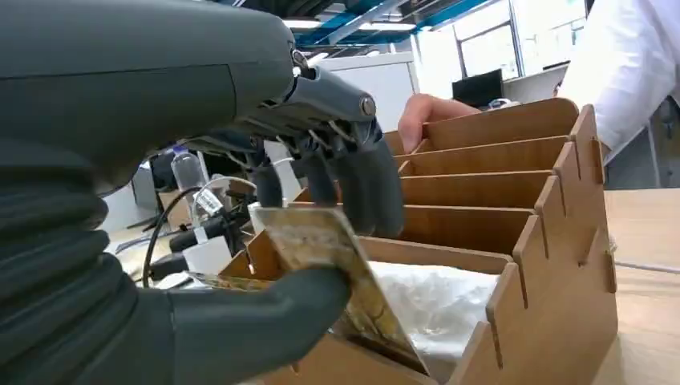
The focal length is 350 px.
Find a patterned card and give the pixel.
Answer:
(317, 234)

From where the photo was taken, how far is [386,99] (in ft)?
1.703

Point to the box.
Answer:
(513, 184)

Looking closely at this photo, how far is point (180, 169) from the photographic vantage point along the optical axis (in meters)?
0.782
